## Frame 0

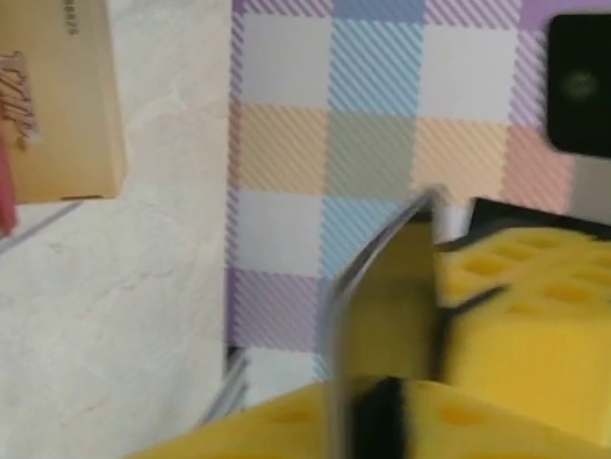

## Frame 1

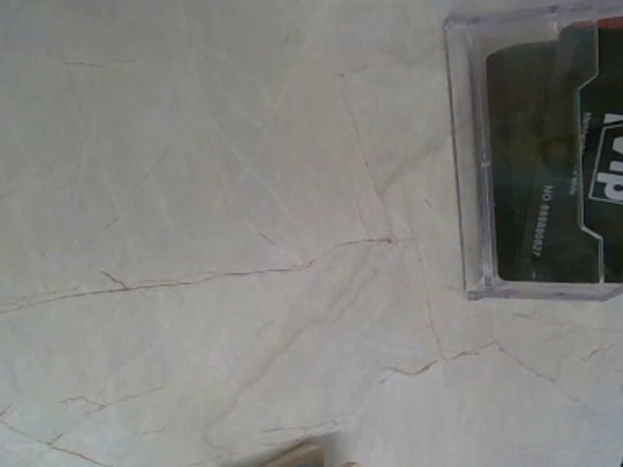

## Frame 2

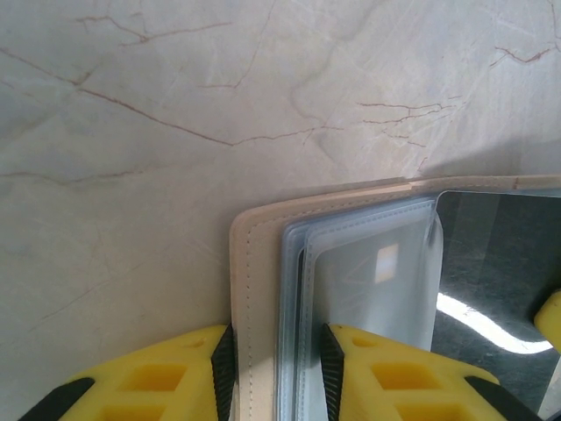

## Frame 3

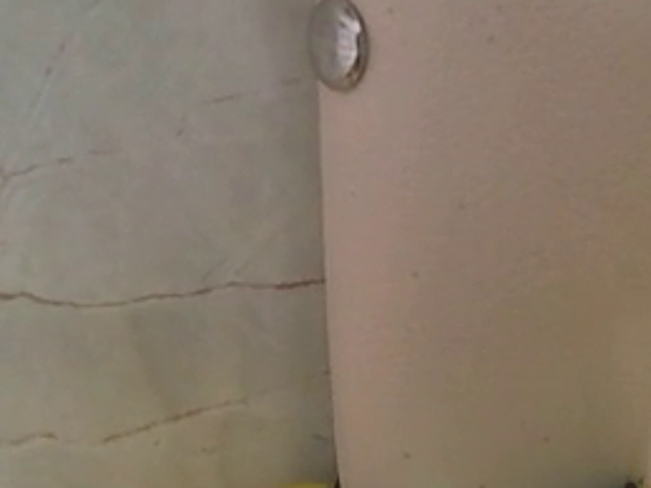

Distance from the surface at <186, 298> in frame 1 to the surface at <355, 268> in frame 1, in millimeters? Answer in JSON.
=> {"answer_mm": 63}
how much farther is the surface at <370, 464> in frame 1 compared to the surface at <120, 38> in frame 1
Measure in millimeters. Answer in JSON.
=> {"answer_mm": 75}
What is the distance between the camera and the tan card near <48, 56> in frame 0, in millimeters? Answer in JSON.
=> {"answer_mm": 200}
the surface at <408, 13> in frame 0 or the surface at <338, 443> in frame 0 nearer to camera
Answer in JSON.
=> {"answer": "surface at <338, 443> in frame 0"}
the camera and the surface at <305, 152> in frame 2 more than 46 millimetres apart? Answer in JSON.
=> {"answer": true}
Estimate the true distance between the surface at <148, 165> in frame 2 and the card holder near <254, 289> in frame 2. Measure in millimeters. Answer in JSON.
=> {"answer_mm": 39}
